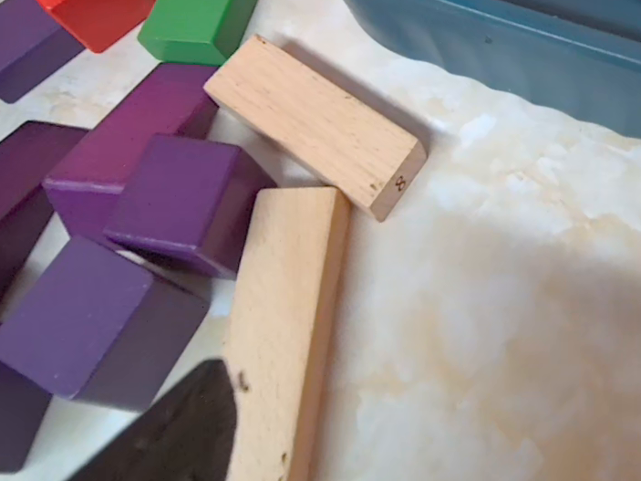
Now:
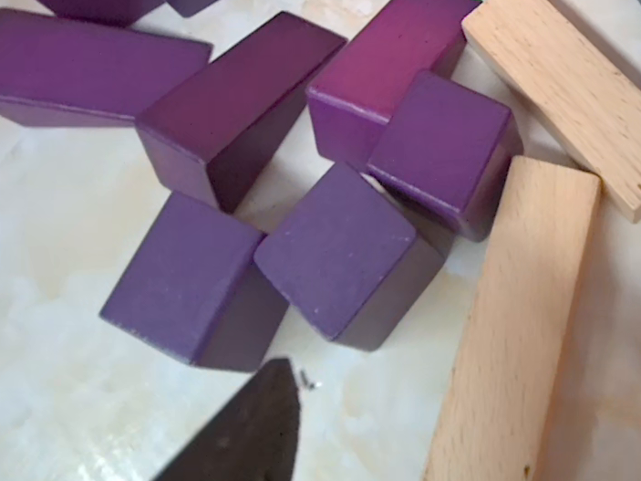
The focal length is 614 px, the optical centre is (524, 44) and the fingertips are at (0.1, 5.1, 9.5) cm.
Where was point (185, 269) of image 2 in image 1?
out of view
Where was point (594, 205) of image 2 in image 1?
[335, 214]
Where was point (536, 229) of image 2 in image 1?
[282, 248]
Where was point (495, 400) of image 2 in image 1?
[250, 404]
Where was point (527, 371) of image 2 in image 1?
[279, 371]
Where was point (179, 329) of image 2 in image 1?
out of view
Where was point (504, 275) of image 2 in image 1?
[254, 296]
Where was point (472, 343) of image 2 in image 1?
[228, 363]
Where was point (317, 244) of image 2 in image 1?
[54, 316]
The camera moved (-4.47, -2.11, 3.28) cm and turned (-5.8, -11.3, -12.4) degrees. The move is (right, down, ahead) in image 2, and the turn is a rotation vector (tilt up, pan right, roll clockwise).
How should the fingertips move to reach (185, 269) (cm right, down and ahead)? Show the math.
In image 1: out of view, so can't triangulate
Estimated depth ~ 14.8 cm
Right of the camera ~ -8.2 cm
Down from the camera ~ 5.1 cm
Offset = (right, down, depth) - fingertips = (-8.2, 5.1, 14.8) - (0.1, 5.1, 9.5) = (-8.3, 0.0, 5.3) cm
Is that point where the fingertips would close? no
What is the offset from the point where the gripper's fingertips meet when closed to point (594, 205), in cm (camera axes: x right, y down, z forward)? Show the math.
In image 1: (335, 214)
Lens distortion: small
With the camera's turn undone = (335, 214) rotated by (5.8, 11.3, 12.4) degrees = (440, 114)
Parallax in x = 440 - 594 = -154 px
Pixels from centre = 440 - 524 = -84 px
Depth = (focal length * move right - pixels from centre * move ahead) / parallax = (614 * (-4.47) - (-84) * 3.28) / (-154) = (-2744.58 - (-275.52)) / (-154) = -2469.06 / (-154) = 16.0 cm
Right of the camera ~ 1.8 cm
Down from the camera ~ 3.9 cm
Offset = (right, down, depth) - fingertips = (1.8, 3.9, 16.0) - (0.1, 5.1, 9.5) = (1.7, -1.2, 6.5) cm
Is that point where the fingertips would close? no
